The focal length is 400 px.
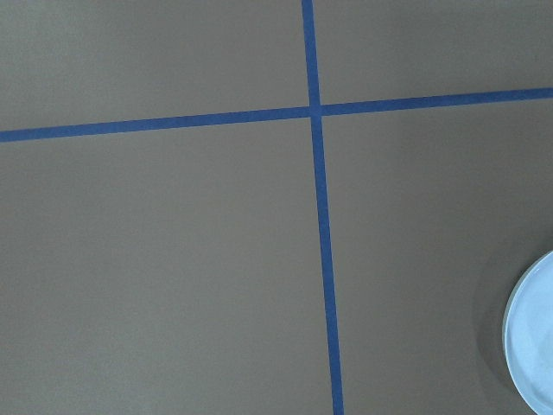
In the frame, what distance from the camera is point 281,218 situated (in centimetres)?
37.4

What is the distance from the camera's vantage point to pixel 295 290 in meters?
0.38

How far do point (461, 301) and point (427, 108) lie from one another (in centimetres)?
18.3

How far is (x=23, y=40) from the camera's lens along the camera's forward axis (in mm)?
368

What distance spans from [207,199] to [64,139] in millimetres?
144

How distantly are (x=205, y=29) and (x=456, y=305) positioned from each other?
13.63 inches

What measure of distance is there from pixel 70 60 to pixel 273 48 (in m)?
0.19

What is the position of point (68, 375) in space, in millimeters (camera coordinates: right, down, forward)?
(-198, 158, 381)

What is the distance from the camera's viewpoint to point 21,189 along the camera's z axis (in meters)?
0.37

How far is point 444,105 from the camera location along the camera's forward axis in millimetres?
369

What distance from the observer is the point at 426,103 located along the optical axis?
369 mm

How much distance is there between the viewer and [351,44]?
14.45 inches

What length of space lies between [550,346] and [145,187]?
405mm

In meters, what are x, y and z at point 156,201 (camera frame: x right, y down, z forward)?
(-0.111, -0.008, 0.374)

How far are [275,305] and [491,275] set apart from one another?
204 mm

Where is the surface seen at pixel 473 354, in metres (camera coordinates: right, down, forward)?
(0.185, 0.137, 0.378)

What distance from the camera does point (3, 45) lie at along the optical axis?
369 millimetres

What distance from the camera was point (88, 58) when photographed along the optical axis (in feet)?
1.21
